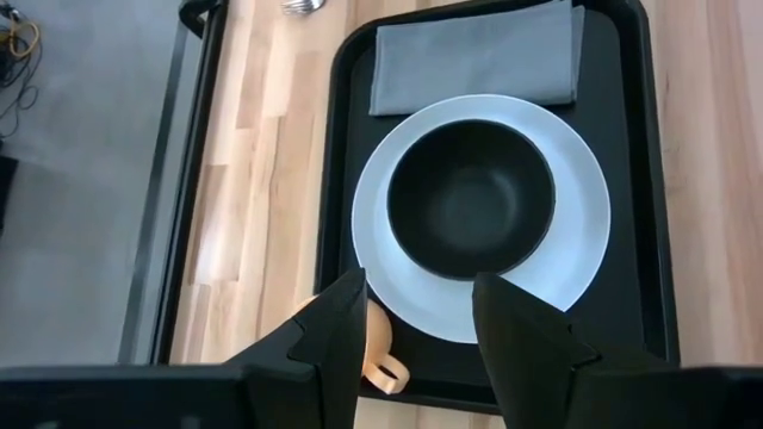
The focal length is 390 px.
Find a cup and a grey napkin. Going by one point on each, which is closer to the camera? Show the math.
Cup: at (396, 371), depth ≈ 40.9 cm
Grey napkin: at (507, 53), depth ≈ 45.7 cm
Compare the depths: 40.9 < 45.7
Closer: cup
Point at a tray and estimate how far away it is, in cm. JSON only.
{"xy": [626, 305], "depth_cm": 38.3}
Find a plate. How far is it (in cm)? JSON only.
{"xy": [427, 298], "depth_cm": 43.4}
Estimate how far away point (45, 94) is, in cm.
213.2
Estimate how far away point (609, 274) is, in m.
0.395
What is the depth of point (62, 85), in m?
2.113
